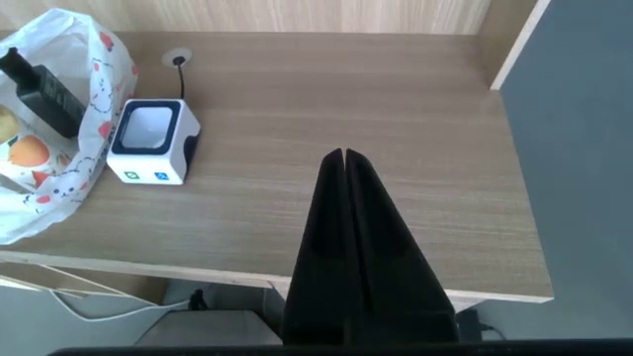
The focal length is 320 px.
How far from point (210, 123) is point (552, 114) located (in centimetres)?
156.0

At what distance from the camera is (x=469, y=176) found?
0.46 m

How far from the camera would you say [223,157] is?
0.50 m

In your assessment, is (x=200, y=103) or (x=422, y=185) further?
(x=200, y=103)

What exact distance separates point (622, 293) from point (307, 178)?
123.1 centimetres

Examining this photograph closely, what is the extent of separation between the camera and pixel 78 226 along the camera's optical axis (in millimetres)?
447

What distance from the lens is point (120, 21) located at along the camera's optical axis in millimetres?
658

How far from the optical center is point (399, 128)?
20.04 inches

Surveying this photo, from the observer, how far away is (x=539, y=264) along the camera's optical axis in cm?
39.5

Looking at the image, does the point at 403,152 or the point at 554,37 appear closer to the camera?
the point at 403,152

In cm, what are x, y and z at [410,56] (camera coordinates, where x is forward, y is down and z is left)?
(59.4, -22.4, -17.7)

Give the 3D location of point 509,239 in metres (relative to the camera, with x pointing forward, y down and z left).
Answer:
(0.413, 0.080, -0.250)

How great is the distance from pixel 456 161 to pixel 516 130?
1161 millimetres

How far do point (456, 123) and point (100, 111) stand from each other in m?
0.53

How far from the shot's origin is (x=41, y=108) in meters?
0.47

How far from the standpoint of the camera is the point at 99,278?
80.4 centimetres

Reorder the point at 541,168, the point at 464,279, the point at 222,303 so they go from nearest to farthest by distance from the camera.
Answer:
the point at 464,279 < the point at 222,303 < the point at 541,168

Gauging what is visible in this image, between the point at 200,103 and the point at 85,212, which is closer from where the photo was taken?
the point at 85,212

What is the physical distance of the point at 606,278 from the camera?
3.529ft

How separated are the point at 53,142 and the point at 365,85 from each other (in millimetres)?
522

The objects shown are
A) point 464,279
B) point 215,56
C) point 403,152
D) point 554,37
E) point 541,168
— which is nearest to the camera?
point 464,279

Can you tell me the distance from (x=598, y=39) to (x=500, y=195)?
1910mm

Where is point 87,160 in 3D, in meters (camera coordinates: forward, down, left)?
(0.431, -0.023, 0.307)
